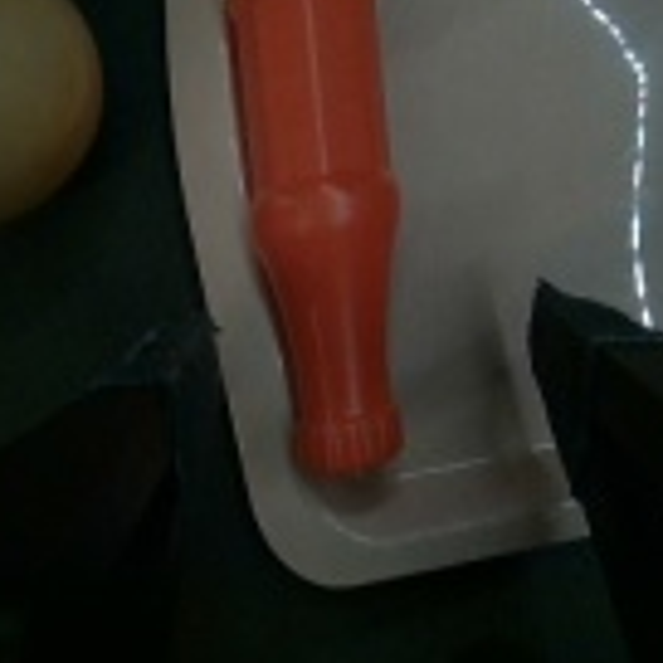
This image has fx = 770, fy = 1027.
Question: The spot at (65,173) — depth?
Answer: 151 mm

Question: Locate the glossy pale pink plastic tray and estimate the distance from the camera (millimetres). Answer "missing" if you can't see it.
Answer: (641,65), 166 mm

